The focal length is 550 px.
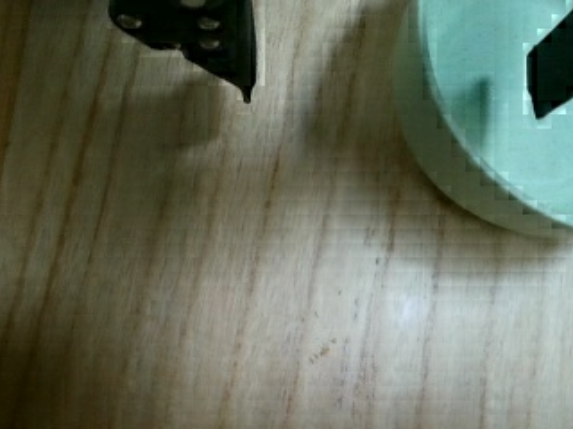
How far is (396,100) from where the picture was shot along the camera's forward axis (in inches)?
7.55

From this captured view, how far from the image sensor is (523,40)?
0.203m

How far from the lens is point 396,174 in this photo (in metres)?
0.197

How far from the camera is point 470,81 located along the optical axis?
0.200 m

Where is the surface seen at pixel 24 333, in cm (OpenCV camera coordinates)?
(-8.5, 3.9, 18.0)

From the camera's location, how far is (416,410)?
187 millimetres

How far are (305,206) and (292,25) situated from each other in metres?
0.066

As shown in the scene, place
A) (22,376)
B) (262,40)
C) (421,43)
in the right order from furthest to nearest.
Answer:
(262,40) > (22,376) > (421,43)

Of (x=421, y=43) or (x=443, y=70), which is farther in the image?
(x=443, y=70)

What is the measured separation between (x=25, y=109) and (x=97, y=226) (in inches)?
1.88

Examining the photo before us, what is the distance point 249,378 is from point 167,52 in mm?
117

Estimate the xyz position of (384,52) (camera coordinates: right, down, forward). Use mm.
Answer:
(36, -59, 202)

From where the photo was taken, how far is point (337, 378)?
0.187 m

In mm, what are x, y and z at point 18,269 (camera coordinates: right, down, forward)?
(-88, 18, 183)

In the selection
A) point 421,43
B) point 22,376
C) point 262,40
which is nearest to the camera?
point 421,43

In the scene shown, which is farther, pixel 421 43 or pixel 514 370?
pixel 514 370

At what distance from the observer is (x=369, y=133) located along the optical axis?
0.198 m

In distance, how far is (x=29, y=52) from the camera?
192mm

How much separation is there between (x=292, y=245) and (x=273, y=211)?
0.045ft

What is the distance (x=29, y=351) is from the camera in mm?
180

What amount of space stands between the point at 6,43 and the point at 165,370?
120 millimetres

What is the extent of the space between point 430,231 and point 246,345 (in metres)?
0.075

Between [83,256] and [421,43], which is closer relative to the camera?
[421,43]
